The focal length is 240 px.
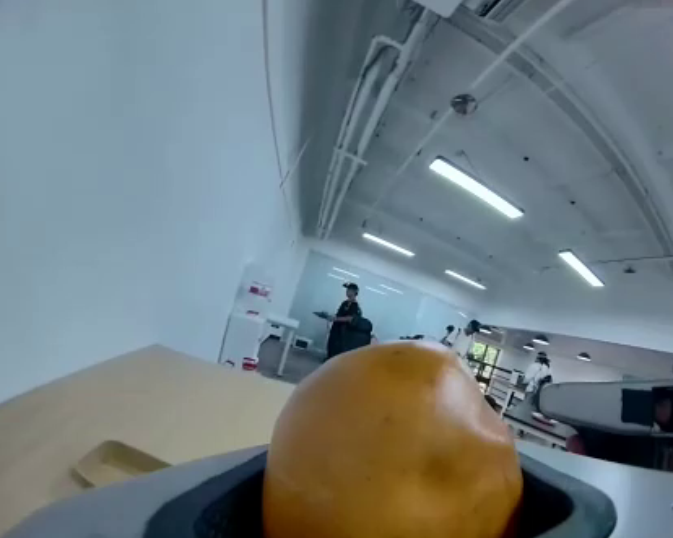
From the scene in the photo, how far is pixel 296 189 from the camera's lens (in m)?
3.137

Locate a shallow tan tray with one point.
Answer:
[121,464]

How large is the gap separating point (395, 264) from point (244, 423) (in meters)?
5.190

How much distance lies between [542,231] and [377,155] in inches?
116.33

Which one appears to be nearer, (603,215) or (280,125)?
(280,125)

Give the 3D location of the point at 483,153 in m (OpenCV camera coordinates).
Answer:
(1.735, -1.527, 2.684)

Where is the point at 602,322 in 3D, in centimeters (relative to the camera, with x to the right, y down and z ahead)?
(466.1, 69.3, 275.2)

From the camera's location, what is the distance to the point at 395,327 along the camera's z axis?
5.231 meters

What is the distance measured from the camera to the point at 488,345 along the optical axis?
4.706 meters

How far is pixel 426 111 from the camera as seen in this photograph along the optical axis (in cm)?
247.7

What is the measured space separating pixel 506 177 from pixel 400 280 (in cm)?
314.1

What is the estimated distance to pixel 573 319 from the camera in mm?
3283

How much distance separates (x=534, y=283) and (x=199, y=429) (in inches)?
235.84

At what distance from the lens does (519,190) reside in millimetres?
2884

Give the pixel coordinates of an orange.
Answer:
(392,496)

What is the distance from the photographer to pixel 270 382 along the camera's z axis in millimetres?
978

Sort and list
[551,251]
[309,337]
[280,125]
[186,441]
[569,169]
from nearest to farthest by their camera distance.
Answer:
1. [186,441]
2. [280,125]
3. [569,169]
4. [551,251]
5. [309,337]

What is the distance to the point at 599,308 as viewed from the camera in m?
2.893

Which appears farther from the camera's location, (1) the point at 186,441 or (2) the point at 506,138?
(2) the point at 506,138
